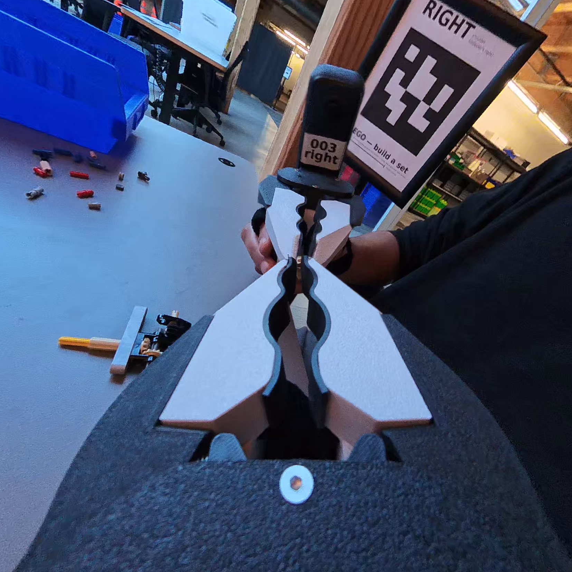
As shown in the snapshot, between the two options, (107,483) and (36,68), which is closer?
(107,483)

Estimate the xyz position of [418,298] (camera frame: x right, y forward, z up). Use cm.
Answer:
(17.4, 34.8, -1.7)

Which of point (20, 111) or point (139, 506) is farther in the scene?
point (20, 111)

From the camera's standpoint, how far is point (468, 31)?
444mm

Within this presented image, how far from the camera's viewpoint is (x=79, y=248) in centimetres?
23.8

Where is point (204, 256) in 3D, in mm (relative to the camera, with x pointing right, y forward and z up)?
(-85, 304, 30)

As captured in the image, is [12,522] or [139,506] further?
[12,522]

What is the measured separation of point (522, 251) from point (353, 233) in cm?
259.4

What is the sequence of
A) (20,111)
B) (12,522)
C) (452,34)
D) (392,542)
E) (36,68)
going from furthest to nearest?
(452,34)
(20,111)
(36,68)
(12,522)
(392,542)

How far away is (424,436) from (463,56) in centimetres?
63.6

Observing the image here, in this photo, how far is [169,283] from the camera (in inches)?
9.90

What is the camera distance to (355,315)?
95mm

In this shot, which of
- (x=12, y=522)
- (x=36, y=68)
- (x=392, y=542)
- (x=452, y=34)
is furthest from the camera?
(x=452, y=34)

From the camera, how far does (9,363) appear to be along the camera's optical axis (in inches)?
6.20

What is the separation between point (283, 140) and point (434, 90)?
0.409 m

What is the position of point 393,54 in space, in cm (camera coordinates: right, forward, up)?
(20.3, 51.2, 42.7)

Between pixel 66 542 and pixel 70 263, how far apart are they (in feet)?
0.739

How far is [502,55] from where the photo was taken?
427mm

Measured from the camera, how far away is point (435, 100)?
0.496m

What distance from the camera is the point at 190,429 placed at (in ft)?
0.210

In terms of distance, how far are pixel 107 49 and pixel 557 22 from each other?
6637 millimetres

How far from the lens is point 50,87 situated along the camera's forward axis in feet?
1.052

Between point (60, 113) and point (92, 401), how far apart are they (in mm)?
351
